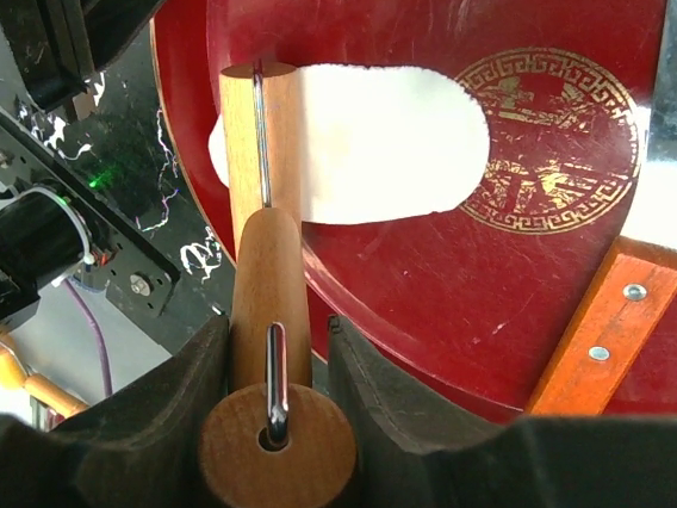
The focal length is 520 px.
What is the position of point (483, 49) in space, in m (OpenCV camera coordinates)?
(0.047, -0.068, 0.177)

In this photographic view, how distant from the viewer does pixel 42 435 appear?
0.04 m

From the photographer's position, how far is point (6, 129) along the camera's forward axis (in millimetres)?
357

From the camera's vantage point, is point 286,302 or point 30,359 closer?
point 286,302

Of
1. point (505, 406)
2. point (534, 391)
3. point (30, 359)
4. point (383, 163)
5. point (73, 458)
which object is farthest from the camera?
point (30, 359)

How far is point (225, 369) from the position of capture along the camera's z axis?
133mm

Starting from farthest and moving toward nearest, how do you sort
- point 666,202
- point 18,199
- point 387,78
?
1. point 18,199
2. point 387,78
3. point 666,202

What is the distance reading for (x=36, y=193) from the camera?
35.3 cm

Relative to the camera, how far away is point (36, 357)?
2.167 feet

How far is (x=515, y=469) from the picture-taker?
4.2cm

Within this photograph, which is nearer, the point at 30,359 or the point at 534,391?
the point at 534,391

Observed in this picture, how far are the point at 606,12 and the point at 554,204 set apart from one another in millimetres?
65

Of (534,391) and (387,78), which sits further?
(534,391)

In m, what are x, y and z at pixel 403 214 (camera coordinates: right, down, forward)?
(0.027, -0.017, 0.226)

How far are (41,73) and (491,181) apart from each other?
15.6 centimetres

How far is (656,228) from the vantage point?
18.0 centimetres

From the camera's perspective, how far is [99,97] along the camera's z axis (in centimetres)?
29.1

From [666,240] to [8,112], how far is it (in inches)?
15.80

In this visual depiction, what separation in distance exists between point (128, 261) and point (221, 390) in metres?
0.28

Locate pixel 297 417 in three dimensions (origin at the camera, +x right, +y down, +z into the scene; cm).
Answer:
(-0.8, 3.0, 9.4)

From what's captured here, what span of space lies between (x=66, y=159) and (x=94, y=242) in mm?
64

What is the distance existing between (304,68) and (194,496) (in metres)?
0.17

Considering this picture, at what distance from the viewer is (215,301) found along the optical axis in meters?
0.36
